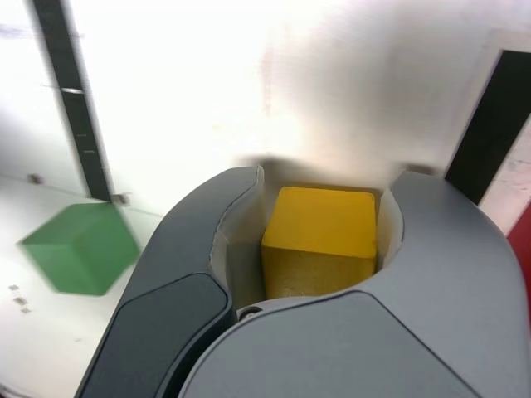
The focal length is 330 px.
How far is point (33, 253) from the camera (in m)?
0.181
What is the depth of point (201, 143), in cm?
15.8
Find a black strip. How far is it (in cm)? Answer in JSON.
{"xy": [504, 108], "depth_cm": 11.4}
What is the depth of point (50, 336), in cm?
34.4
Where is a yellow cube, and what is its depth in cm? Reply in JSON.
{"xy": [319, 236], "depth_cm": 11.7}
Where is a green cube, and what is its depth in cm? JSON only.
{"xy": [85, 246], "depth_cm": 17.8}
